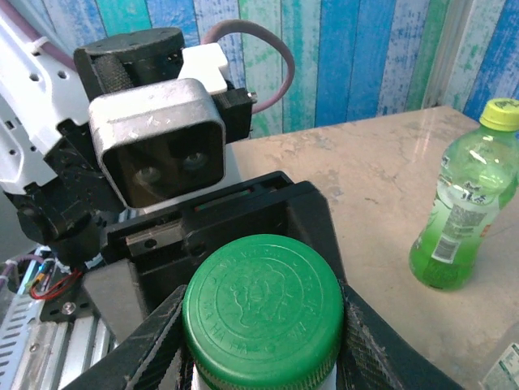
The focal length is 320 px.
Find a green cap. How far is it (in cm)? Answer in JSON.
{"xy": [262, 310], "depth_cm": 7.4}
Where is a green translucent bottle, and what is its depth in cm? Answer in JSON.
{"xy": [478, 172], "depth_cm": 27.6}
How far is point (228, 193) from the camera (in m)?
0.165
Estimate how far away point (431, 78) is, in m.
0.766
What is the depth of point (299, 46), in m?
0.653
